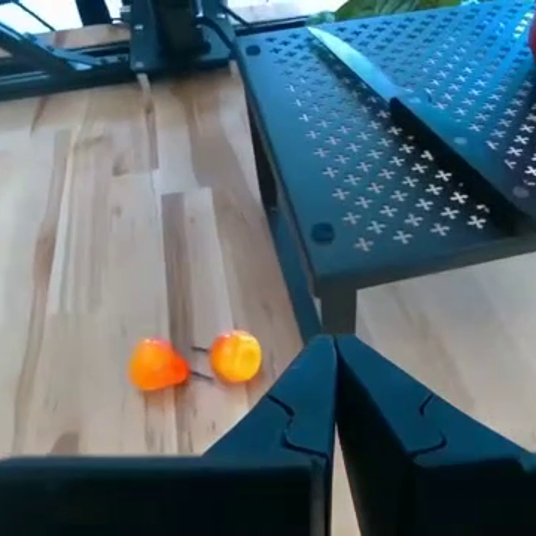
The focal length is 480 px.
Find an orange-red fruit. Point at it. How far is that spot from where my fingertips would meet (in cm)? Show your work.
Where the fingertips would meet: pixel (341, 350), depth ≈ 10.9 cm
Orange-red fruit: pixel (157, 364), depth ≈ 28.9 cm
Ahead = object depth - fingertip depth = 28.9 - 10.9 = 18.0 cm
Right of the fingertips ≈ -9.3 cm
Down from the fingertips ≈ 3.9 cm
Straight-line distance = √(ahead² + right² + down²) = √(18.0² + (-9.3)² + 3.9²) = 20.6 cm
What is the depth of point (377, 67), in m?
0.280
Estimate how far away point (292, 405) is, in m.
0.070
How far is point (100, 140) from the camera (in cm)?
48.9
